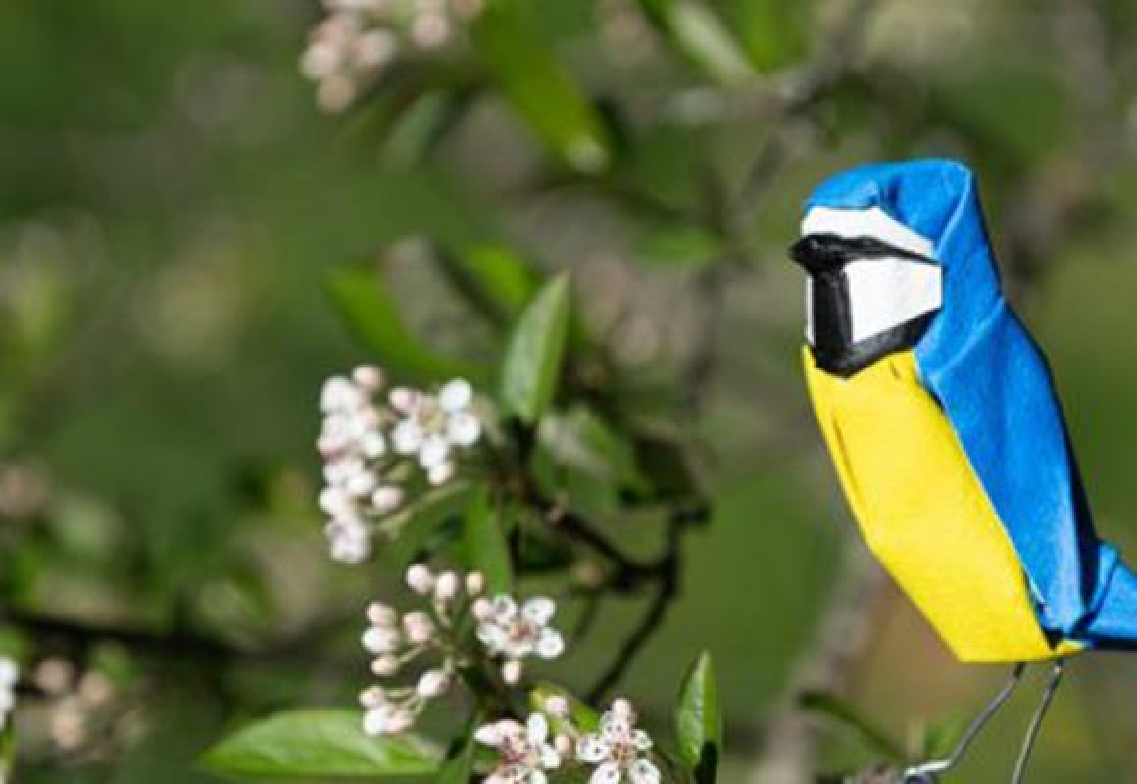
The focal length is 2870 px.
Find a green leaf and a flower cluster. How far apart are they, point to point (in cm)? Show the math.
Green leaf: pixel (318, 749), depth ≈ 39.5 cm
Flower cluster: pixel (445, 643), depth ≈ 37.7 cm
Offset in the image plane ≈ 2.4 cm
Depth offset = 39.5 - 37.7 = 1.8 cm
Total distance = √(offset in the image plane² + depth offset²) = √(2.4² + 1.8²) = 3.0 cm
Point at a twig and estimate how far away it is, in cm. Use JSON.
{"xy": [647, 618], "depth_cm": 42.9}
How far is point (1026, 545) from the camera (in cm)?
33.7
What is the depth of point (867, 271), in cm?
33.8
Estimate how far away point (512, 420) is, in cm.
42.2
